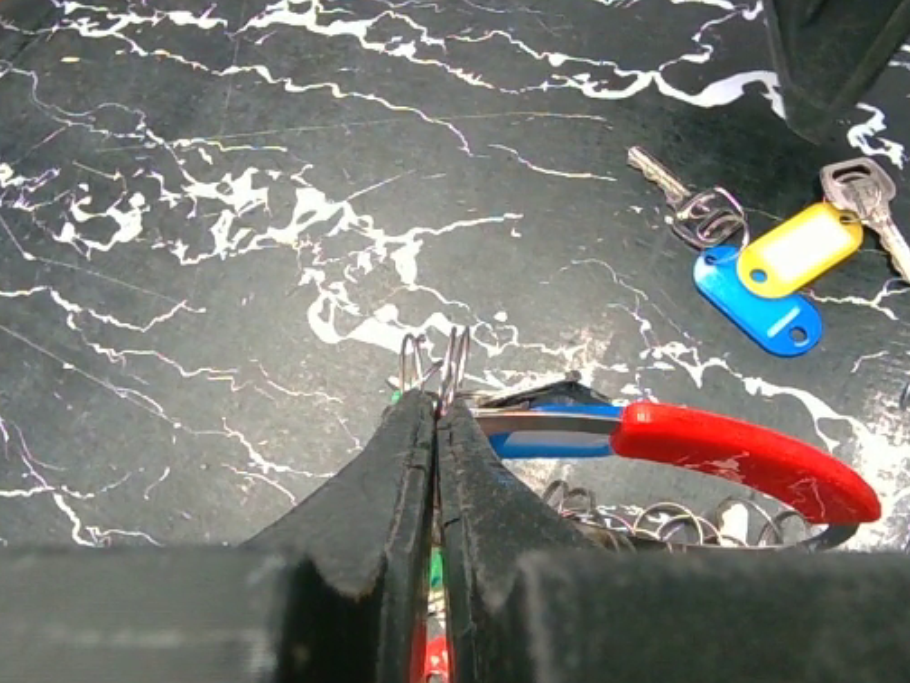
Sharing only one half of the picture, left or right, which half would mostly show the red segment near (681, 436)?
right
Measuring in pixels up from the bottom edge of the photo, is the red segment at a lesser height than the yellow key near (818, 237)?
yes
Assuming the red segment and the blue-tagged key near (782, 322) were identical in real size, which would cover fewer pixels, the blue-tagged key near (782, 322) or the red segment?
the blue-tagged key
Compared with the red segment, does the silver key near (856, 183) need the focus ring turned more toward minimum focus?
no
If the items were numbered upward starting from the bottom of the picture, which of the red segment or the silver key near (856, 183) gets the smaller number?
the red segment
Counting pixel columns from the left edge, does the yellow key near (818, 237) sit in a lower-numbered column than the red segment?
no
